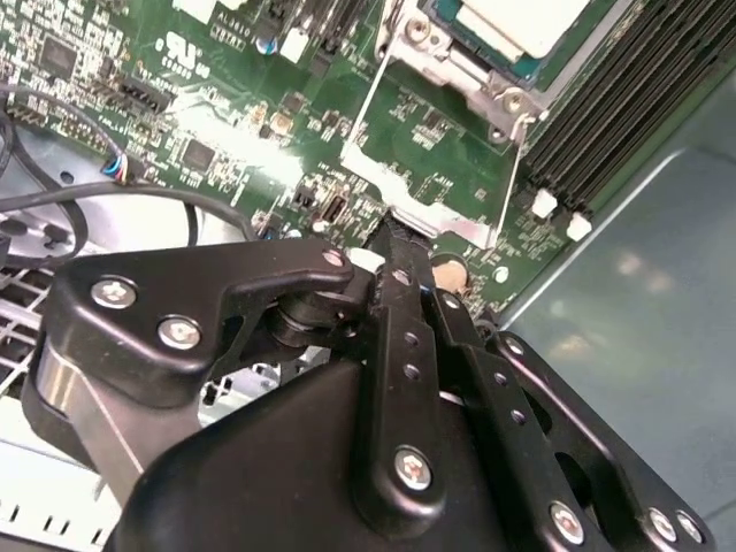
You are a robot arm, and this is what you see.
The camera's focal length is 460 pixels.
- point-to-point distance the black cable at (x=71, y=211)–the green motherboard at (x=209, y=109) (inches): 2.8
